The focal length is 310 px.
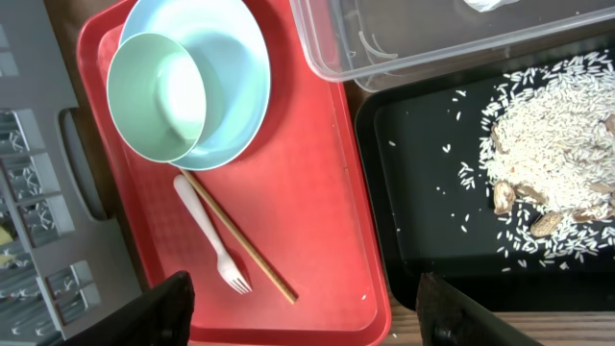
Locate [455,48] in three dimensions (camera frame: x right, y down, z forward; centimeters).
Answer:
(7.8, -6.4, 16.0)

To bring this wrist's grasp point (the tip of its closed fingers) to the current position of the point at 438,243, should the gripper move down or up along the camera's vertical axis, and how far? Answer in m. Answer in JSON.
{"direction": "down", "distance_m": 0.029}

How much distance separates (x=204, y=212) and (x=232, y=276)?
0.08 m

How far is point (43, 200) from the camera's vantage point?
1.144 feet

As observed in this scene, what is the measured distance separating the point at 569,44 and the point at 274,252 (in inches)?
12.11

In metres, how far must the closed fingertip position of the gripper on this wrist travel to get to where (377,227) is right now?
0.19

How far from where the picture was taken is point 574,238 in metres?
0.24

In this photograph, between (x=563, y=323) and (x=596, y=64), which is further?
(x=563, y=323)

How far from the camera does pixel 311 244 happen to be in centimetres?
32.3

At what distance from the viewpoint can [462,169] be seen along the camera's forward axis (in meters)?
0.26

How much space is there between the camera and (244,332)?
0.38 meters

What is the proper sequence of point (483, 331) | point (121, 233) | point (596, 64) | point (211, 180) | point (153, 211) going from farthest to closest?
point (121, 233) > point (153, 211) > point (211, 180) > point (596, 64) > point (483, 331)

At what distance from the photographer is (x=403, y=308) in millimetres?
305

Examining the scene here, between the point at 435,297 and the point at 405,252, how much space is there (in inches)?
8.78

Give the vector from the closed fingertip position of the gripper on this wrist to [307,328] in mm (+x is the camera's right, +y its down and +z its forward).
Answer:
(3, 140, 253)

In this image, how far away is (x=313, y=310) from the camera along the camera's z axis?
34.0cm

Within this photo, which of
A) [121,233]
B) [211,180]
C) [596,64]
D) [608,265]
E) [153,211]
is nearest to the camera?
[596,64]

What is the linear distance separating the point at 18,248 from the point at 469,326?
1.629ft

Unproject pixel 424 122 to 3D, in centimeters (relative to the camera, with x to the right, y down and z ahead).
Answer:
(10.1, -4.2, 26.2)

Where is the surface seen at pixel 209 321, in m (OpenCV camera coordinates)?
(-0.123, 0.192, 0.399)

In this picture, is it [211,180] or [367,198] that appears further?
[211,180]

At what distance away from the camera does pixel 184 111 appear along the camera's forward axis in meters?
0.34

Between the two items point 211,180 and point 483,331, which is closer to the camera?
point 483,331

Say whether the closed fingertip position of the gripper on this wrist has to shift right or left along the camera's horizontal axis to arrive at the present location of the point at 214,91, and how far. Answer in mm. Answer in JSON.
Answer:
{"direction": "left", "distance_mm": 83}

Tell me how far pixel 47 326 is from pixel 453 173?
1.626ft

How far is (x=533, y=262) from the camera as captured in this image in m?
0.26

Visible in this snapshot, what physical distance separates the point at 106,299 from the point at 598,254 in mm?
511
